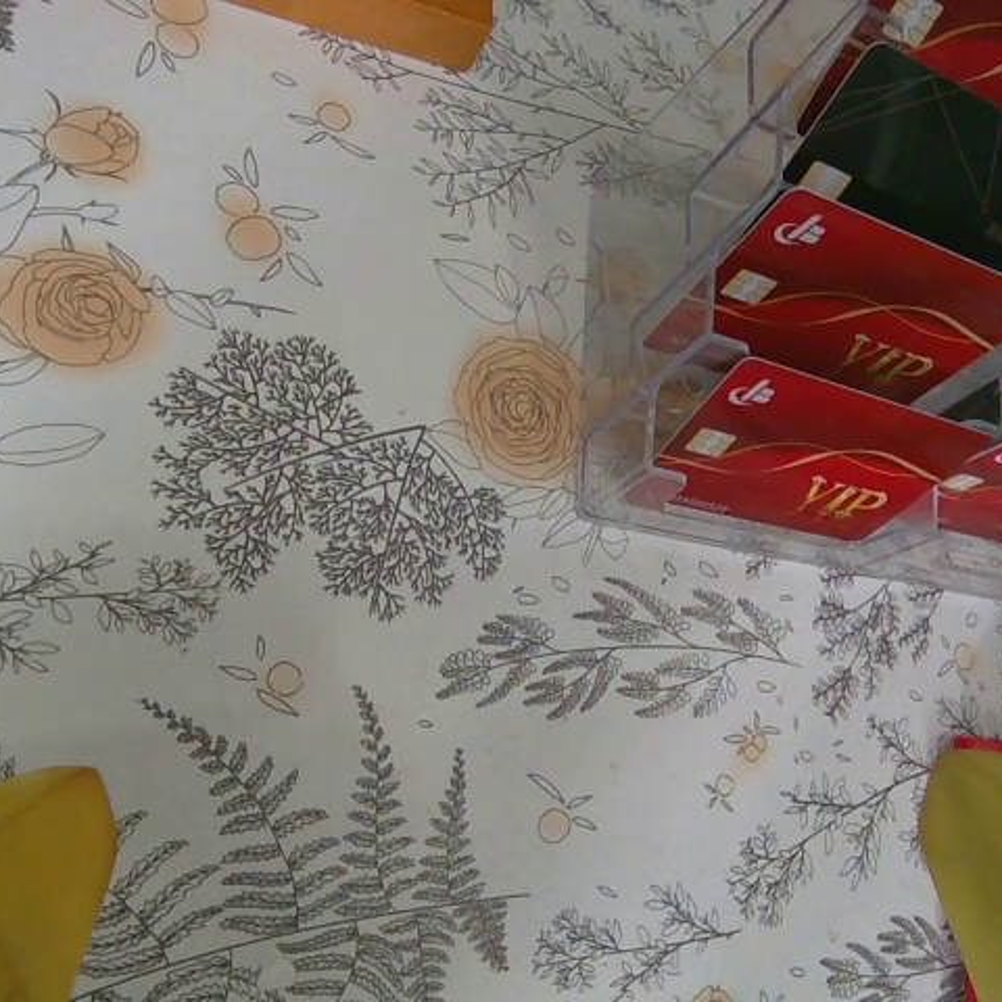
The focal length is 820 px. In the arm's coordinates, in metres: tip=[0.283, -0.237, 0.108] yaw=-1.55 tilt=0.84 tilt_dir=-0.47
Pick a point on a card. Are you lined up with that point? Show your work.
Card: at (907, 147)
Where the gripper would land if lowered straight down: (316, 766)
Gap right in the image ≈ 0.098 m
Gap up in the image ≈ 0.125 m
Image right, in the arm's axes = (cos(yaw), sin(yaw)) = (cos(-1.55), sin(-1.55)) = (0.021, -1.000)
Image up, in the arm's axes = (-sin(yaw), cos(yaw)) = (1.000, 0.021)
Move = gap right * image right + gap up * image up = 0.098 * (0.021, -1.000) + 0.125 * (1.000, 0.021) = (0.127, -0.095) m
New position = tip + move = (0.283, -0.237) + (0.127, -0.095) = (0.410, -0.332) m
Length of the move = sqrt(0.127^2 + (-0.095)^2) = 0.159 m
Lined up (within 0.02 m)? 0.159 >= 0.02, so no
